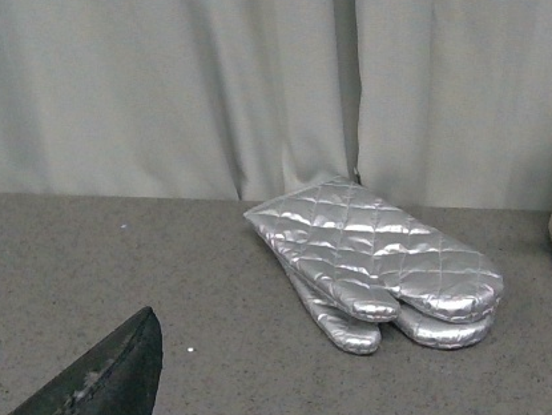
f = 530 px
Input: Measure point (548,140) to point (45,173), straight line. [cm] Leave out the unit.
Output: 63.2
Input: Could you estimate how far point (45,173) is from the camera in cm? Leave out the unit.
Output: 72.2
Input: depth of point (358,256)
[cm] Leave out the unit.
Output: 54.1
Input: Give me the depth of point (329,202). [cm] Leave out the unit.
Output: 61.5
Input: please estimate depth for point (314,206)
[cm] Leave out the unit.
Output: 60.8
